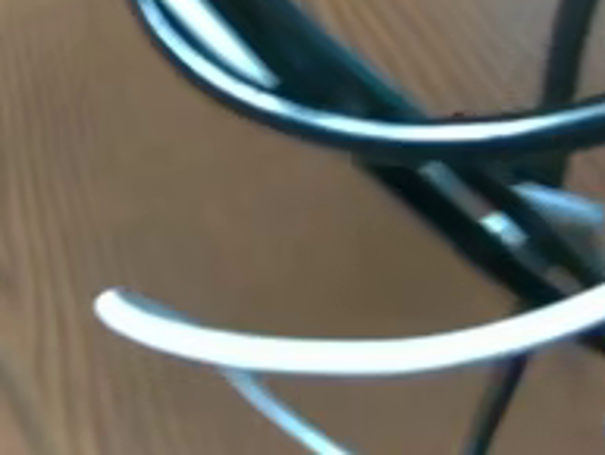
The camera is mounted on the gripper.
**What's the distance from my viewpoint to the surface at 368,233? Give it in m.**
0.441 m

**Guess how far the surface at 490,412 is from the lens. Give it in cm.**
38.4 cm

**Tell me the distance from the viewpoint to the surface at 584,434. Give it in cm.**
38.0 cm

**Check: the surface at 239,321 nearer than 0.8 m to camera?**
yes

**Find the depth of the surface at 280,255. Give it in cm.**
43.3 cm

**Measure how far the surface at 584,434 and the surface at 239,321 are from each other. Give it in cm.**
12.5 cm

